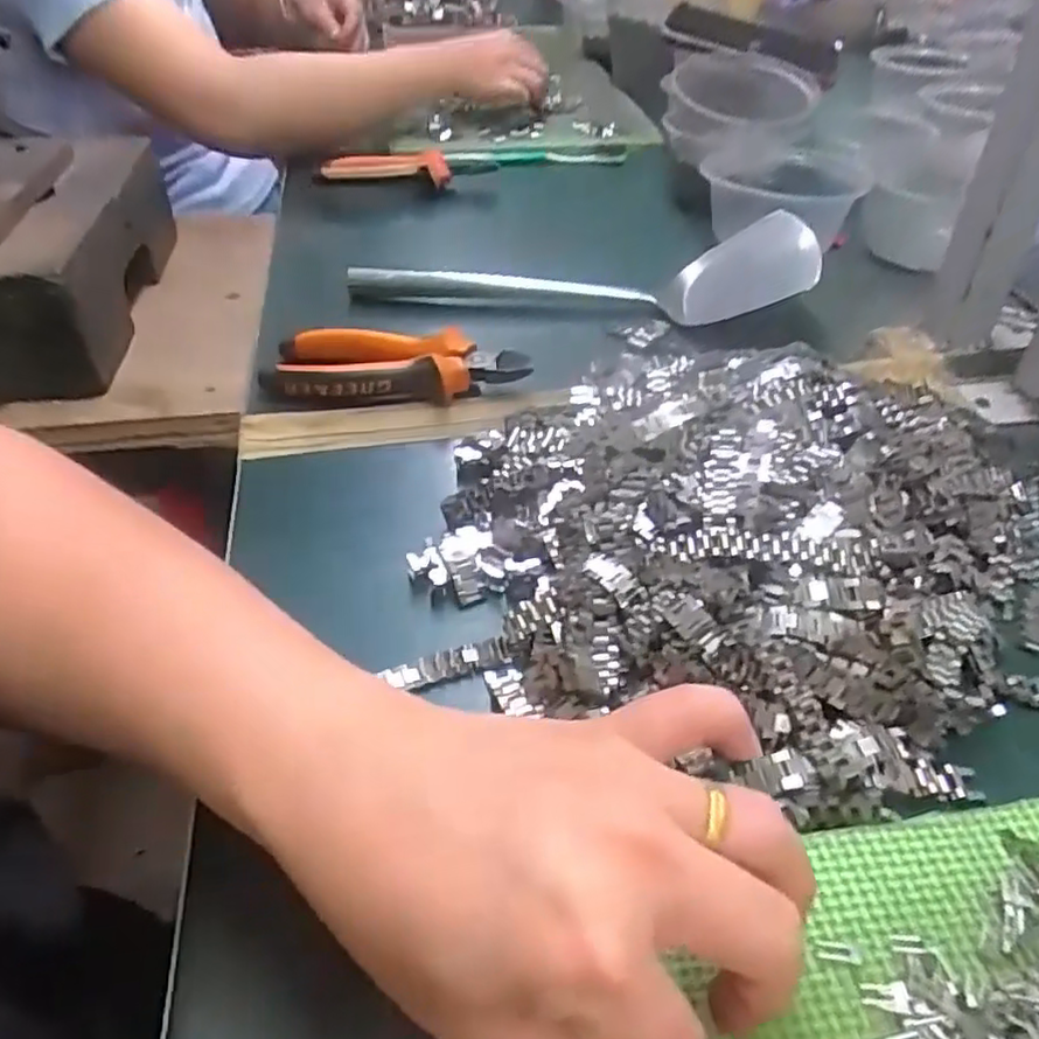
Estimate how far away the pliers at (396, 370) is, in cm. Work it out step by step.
Opposite edges: (260, 374), (533, 370)
True size parallel to the image plane ~ 15.5 cm
Apparent size = sqrt((533 - 260)**2 + (374 - 370)**2) = 273 px
Focal length ~ 790 px
Distance = focal length * true size / apparent size = 790 * 15.5 / 273 = 44.9 cm
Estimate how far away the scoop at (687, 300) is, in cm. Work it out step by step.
Opposite edges: (352, 295), (814, 233)
True size parallel to the image plane ~ 30.6 cm
Apparent size = sqrt((814 - 352)**2 + (295 - 233)**2) = 466 px
Distance = focal length * true size / apparent size = 790 * 30.6 / 466 = 51.9 cm
